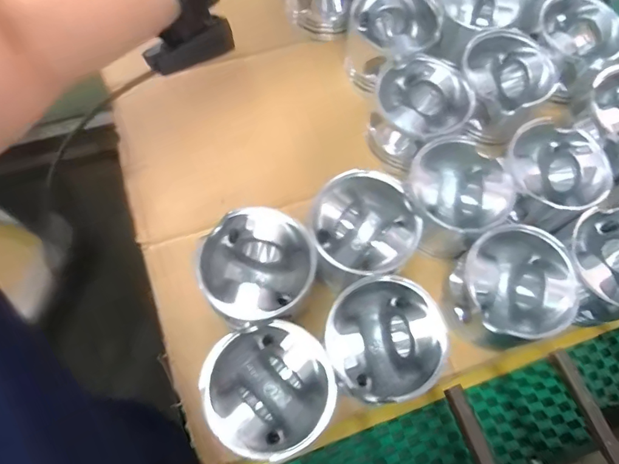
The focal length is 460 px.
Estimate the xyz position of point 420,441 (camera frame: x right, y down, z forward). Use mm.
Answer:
(111, 209, 458)

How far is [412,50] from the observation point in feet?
1.445

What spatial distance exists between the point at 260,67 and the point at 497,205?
0.295m

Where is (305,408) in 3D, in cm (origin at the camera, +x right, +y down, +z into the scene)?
(-0.3, 13.2, 34.7)

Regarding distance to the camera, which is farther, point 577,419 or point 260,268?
point 577,419

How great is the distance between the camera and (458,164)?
1.381ft

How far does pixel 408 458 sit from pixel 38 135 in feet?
4.989

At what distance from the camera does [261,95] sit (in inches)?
19.25

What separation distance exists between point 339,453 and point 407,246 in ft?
0.761

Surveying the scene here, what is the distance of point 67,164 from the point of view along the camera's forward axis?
145.8 cm

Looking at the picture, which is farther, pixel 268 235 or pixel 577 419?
pixel 577 419

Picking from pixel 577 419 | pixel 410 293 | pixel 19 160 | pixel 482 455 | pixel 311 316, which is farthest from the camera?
pixel 19 160

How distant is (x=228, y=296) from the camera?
355 millimetres

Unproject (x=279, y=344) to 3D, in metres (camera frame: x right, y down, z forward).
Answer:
(-0.021, 0.081, 0.335)

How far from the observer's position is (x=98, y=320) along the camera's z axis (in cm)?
114.0

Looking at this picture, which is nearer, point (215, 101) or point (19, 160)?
point (215, 101)

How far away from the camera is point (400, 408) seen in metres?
0.454

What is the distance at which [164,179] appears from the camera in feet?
1.498

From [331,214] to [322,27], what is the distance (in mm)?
260

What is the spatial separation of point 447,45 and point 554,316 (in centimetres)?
29.9

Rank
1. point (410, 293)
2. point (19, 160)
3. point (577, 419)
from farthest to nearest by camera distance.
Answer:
point (19, 160)
point (577, 419)
point (410, 293)

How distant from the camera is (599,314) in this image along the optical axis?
15.08 inches

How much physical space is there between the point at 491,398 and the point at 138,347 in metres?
0.914
